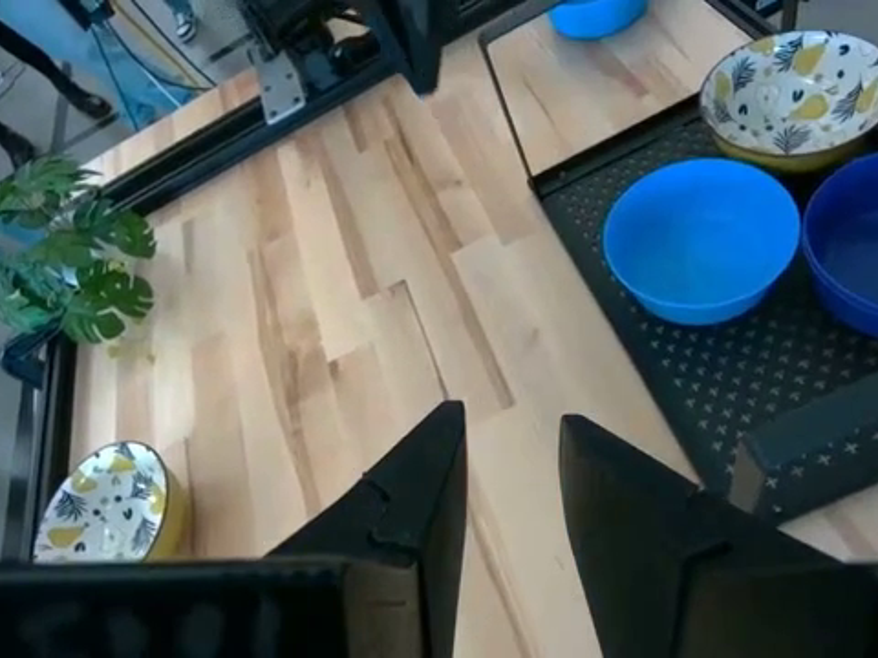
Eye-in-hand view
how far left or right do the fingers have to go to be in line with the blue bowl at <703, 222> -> Best guess: 16.4 cm to the right.
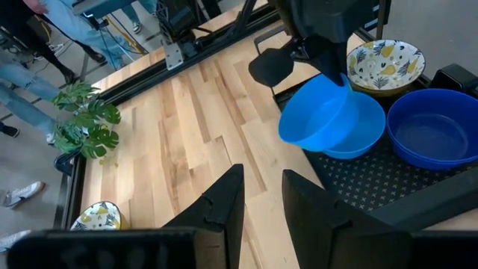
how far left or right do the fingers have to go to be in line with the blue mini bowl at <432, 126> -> Best guess: 28.0 cm to the right.
